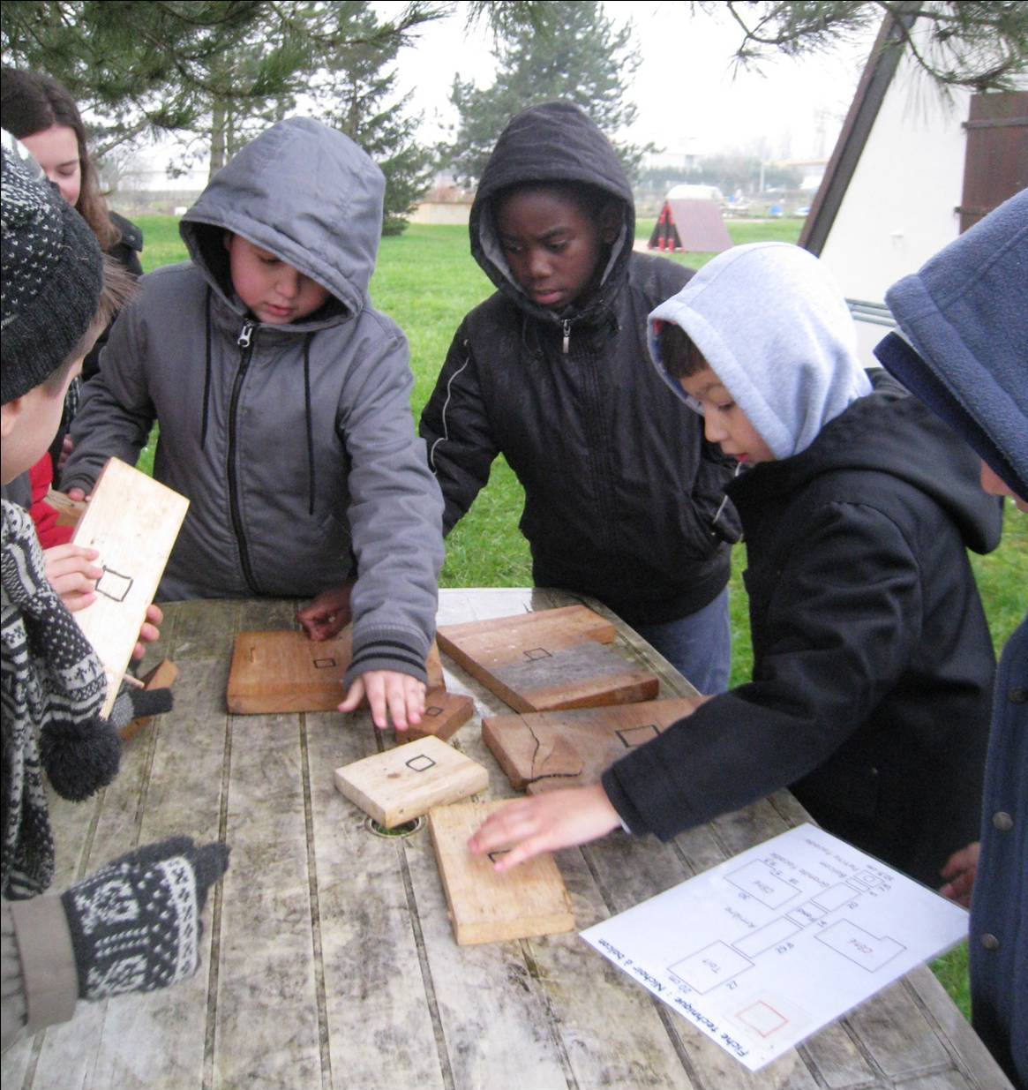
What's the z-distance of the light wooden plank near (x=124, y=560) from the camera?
1.64 meters
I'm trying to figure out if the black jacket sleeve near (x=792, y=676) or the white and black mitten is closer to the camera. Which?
the white and black mitten
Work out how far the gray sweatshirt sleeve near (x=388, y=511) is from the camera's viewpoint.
1.85 meters
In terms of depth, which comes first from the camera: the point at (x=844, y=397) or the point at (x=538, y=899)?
the point at (x=538, y=899)
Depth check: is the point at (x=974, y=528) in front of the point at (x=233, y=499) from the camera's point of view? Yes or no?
yes
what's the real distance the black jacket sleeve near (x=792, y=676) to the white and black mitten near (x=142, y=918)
0.62 meters
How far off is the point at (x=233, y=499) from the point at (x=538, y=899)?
0.74 meters
